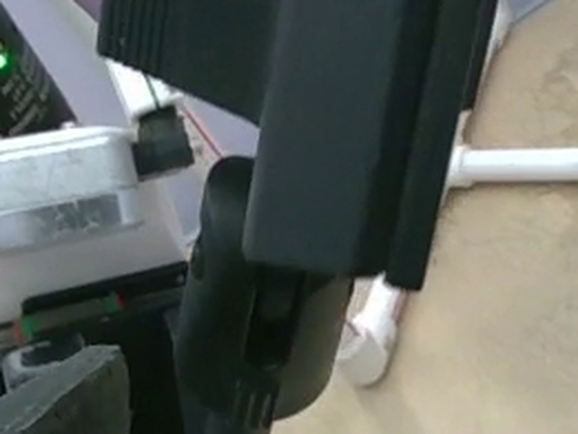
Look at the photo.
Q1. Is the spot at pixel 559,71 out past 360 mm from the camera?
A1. Yes.

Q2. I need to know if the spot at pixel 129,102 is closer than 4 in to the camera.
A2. No.

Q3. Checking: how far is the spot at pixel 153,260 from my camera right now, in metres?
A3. 0.283 m.

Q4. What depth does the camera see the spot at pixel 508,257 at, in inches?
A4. 28.1 in.

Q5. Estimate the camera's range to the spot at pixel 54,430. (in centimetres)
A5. 11.6 cm.

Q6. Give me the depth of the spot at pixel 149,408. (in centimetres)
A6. 28.2 cm.

